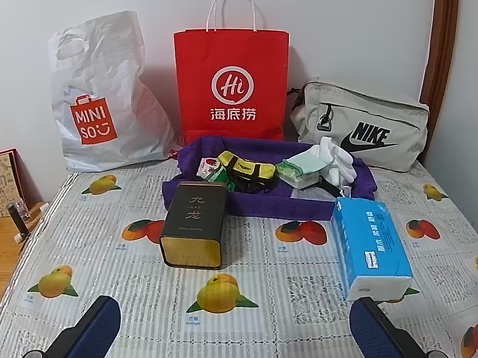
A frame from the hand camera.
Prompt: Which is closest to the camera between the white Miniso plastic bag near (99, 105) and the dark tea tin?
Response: the dark tea tin

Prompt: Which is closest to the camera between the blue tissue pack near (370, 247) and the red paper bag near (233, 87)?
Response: the blue tissue pack

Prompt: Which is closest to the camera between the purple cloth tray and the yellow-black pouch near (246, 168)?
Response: the purple cloth tray

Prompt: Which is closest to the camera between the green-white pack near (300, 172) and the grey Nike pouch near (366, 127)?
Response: the green-white pack

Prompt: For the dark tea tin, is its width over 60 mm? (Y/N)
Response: Y

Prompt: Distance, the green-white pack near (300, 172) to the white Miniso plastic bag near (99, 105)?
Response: 383 mm

